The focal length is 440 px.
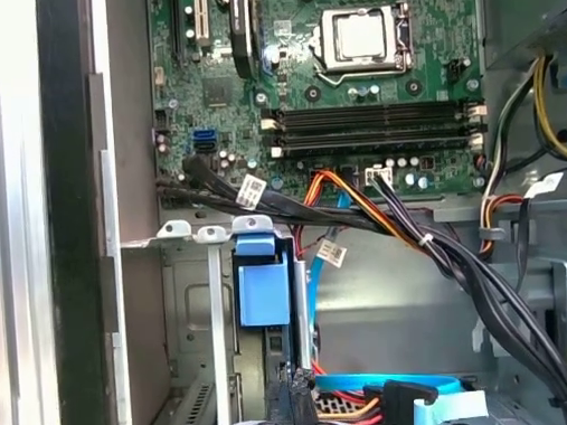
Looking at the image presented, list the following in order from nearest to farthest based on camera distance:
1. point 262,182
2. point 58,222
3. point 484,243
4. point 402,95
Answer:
point 58,222, point 262,182, point 484,243, point 402,95

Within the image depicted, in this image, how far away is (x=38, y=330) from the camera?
1.131ft

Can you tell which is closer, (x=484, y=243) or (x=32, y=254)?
(x=484, y=243)

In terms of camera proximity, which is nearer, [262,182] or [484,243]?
[262,182]

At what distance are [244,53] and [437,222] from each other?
0.630 ft

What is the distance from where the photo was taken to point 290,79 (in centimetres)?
33.6

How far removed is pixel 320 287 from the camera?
0.352m

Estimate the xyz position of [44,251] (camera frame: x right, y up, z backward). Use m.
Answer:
(-0.194, -0.031, -0.347)

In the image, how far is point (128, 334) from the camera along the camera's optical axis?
0.248 meters

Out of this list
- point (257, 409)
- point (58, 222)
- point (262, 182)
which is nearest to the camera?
point (58, 222)

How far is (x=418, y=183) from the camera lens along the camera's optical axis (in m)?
0.329

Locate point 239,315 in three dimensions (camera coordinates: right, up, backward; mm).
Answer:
(-19, -46, -193)

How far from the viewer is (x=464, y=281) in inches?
10.55

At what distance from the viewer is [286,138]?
327 millimetres

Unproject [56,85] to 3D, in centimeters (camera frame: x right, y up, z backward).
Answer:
(-9.2, 5.1, -17.5)

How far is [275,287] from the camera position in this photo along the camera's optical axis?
0.631 ft

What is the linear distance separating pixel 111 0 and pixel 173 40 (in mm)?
68

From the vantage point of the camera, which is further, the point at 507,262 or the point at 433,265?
the point at 433,265

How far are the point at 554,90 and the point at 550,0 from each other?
102 mm

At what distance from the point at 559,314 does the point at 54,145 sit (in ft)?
1.153

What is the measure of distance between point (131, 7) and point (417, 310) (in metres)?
0.309

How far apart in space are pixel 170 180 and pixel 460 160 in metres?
0.217

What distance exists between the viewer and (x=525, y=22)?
296 mm
